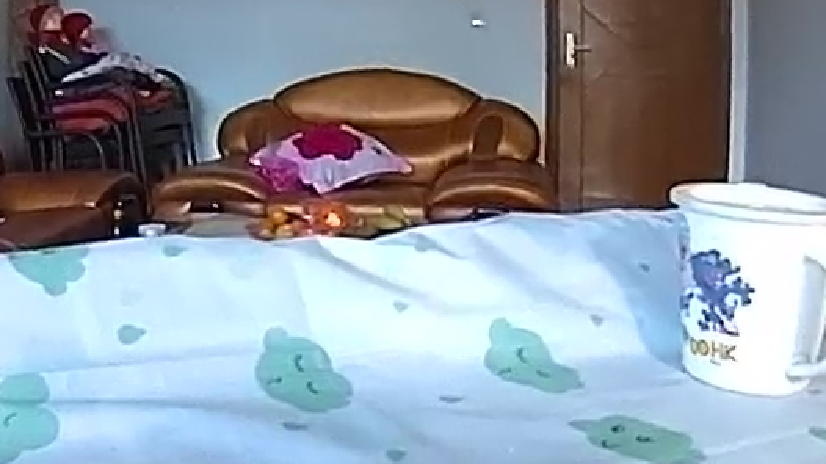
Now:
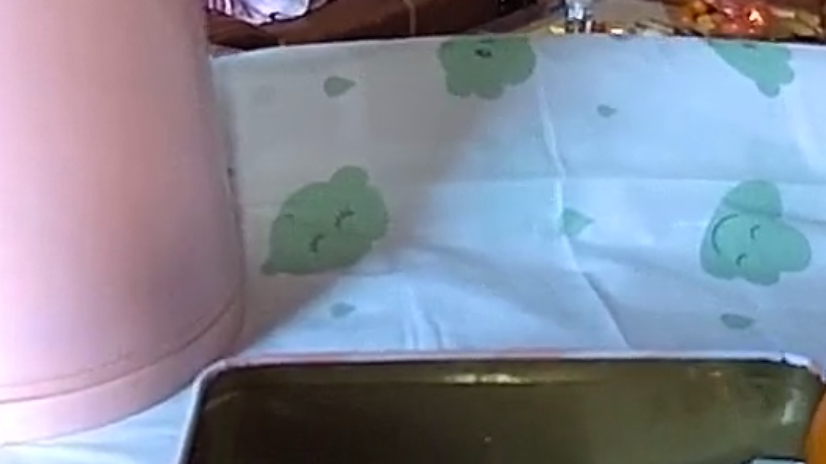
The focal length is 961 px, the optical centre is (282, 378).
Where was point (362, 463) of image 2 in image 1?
out of view
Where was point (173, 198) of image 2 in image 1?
out of view
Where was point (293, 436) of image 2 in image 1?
out of view
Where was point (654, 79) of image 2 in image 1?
out of view
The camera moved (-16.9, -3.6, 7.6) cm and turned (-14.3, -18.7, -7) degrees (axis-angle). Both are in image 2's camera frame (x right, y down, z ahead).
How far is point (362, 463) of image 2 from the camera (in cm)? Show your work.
Match in image 1: out of view, so can't triangulate
Depth ≈ 23.6 cm
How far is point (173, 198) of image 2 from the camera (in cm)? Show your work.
Match in image 1: out of view, so can't triangulate
Depth ≈ 27.8 cm
